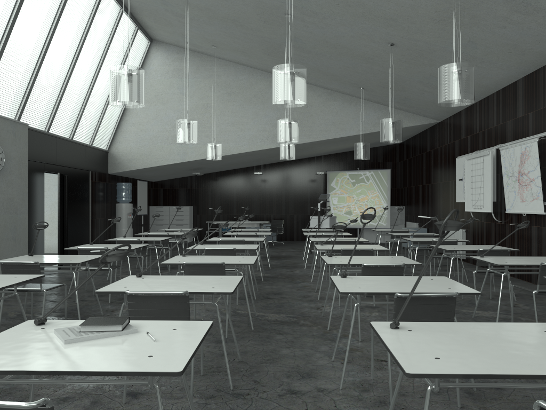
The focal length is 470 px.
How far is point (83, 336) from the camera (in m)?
2.05
